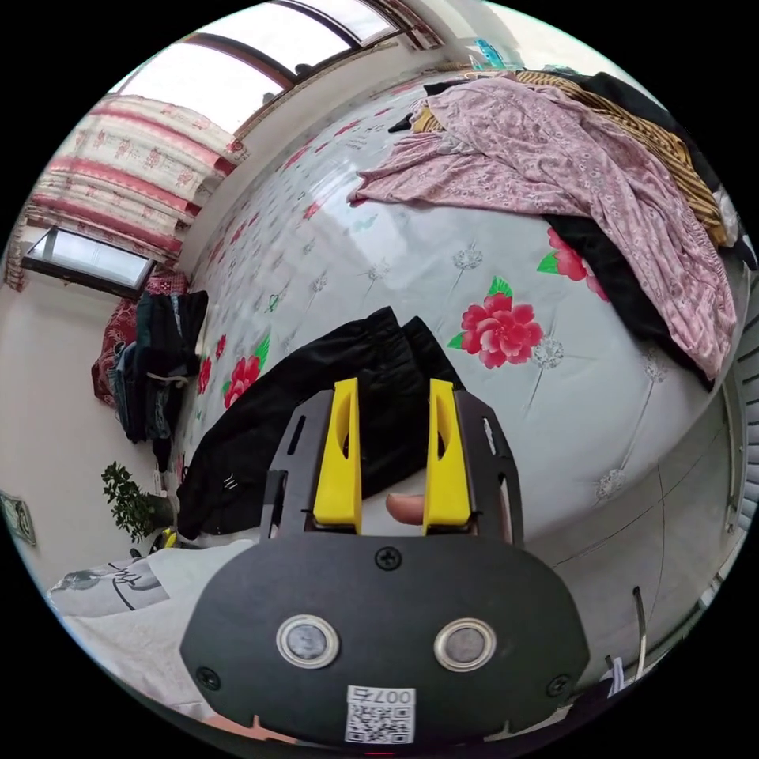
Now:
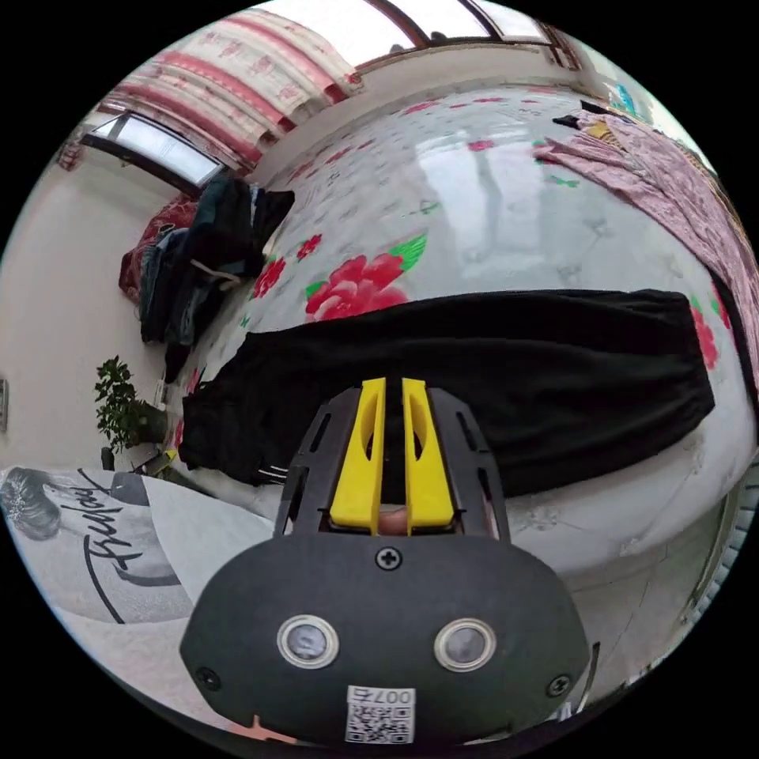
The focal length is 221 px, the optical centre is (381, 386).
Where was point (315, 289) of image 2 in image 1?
[227, 388]
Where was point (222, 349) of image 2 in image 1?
[191, 438]
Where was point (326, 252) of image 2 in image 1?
[228, 353]
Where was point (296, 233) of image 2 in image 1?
[214, 331]
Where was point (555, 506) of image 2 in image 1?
hidden
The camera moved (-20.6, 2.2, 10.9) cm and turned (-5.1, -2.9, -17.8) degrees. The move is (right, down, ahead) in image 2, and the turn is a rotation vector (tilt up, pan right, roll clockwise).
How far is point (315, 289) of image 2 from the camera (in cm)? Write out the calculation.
Same point in image 1: (227, 388)
Lens distortion: too large to triangulate
Depth by eye ≈ 35.4 cm
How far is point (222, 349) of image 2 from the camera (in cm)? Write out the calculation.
Same point in image 1: (191, 438)
Lens distortion: too large to triangulate
Depth by eye ≈ 52.6 cm
